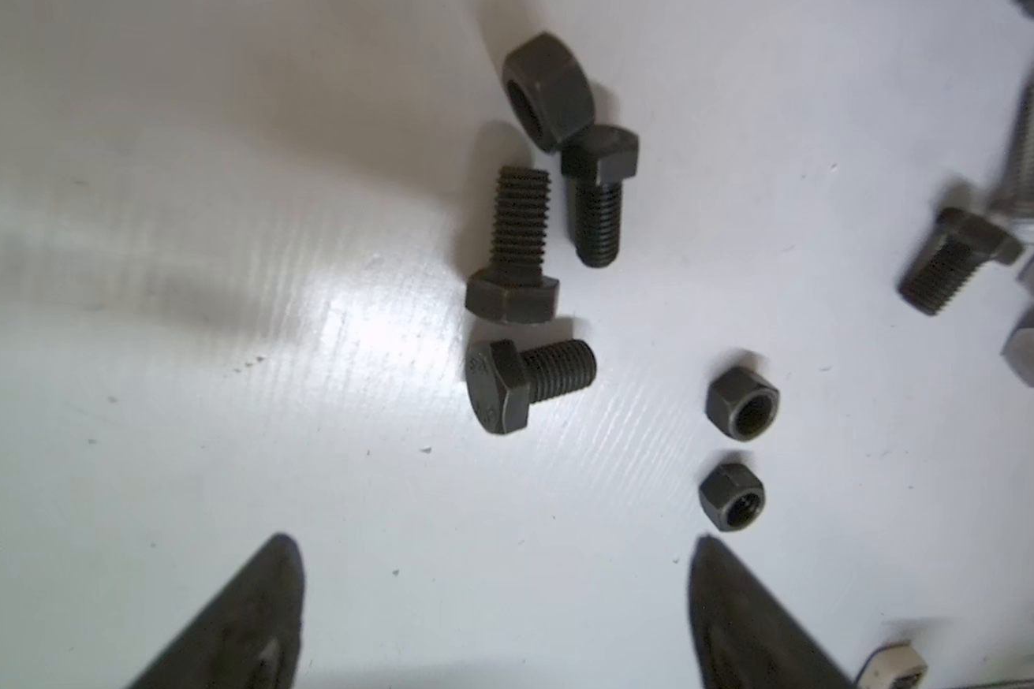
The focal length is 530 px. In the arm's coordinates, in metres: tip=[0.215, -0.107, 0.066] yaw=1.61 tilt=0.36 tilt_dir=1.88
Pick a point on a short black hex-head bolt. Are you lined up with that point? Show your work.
Short black hex-head bolt: pixel (964, 243)
Where the gripper would land: (426, 390)
Offset right in the picture ≈ 0.177 m
Offset up in the picture ≈ 0.025 m
Picture right, in the arm's axes = (cos(yaw), sin(yaw)) = (cos(1.61), sin(1.61)) = (-0.039, 0.999)
Picture up, in the arm's axes = (-sin(yaw), cos(yaw)) = (-0.999, -0.039)
Move = offset right × picture right + offset up × picture up = 0.177 × (-0.039, 0.999) + 0.025 × (-0.999, -0.039) = (-0.032, 0.176) m
New position = tip + move = (0.215, -0.107) + (-0.032, 0.176) = (0.183, 0.069) m
Distance to move = √((-0.032)² + 0.176²) = 0.179 m
Lined up (within 0.02 m)? 0.179 ≥ 0.02, so no
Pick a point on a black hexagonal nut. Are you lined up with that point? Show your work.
Black hexagonal nut: pixel (549, 93)
Where the gripper would land: (426, 390)
Offset right in the picture ≈ 0.024 m
Offset up in the picture ≈ 0.074 m
Picture right, in the arm's axes = (cos(yaw), sin(yaw)) = (cos(1.61), sin(1.61)) = (-0.039, 0.999)
Picture up, in the arm's axes = (-sin(yaw), cos(yaw)) = (-0.999, -0.039)
Move = offset right × picture right + offset up × picture up = 0.024 × (-0.039, 0.999) + 0.074 × (-0.999, -0.039) = (-0.075, 0.021) m
New position = tip + move = (0.215, -0.107) + (-0.075, 0.021) = (0.140, -0.086) m
Distance to move = √((-0.075)² + 0.021²) = 0.078 m
Lined up (within 0.02 m)? 0.078 ≥ 0.02, so no
